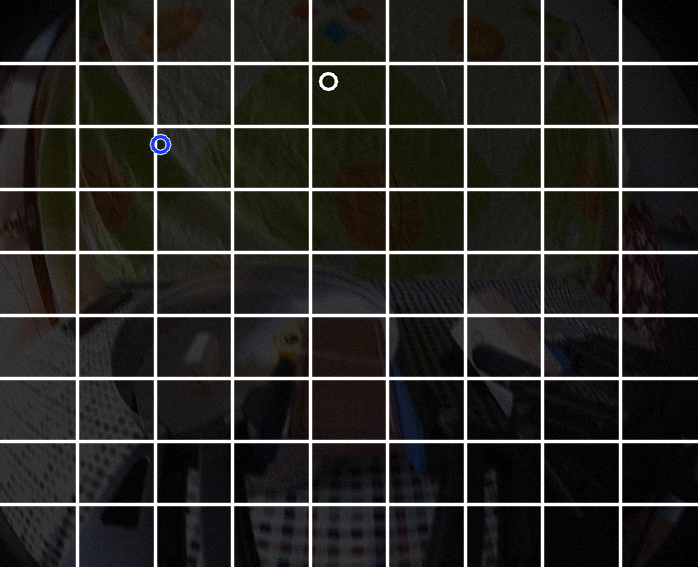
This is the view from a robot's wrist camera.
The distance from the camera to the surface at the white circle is thirty-one centimetres.
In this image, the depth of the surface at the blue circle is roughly thirty-two centimetres.
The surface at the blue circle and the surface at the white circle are thirty centimetres apart.
